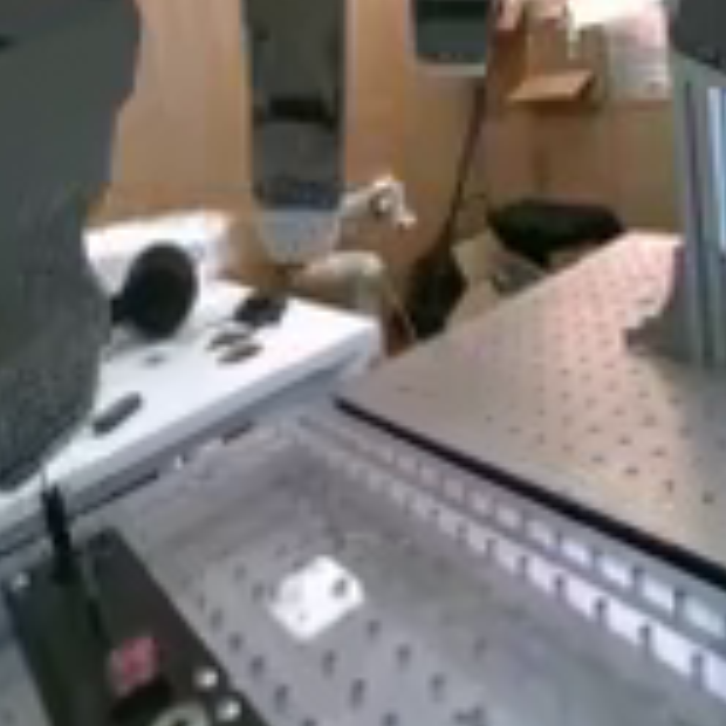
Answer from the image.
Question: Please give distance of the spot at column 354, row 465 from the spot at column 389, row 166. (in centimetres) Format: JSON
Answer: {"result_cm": 278.8}

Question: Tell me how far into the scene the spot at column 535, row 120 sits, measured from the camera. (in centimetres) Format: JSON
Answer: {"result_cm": 325.0}

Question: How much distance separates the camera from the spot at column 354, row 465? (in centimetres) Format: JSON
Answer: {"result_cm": 53.3}

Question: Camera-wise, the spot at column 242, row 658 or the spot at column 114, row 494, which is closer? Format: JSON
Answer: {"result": "spot at column 242, row 658"}

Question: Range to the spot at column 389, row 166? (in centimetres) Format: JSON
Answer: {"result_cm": 324.1}

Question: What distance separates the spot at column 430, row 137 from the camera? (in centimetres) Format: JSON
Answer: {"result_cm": 334.5}

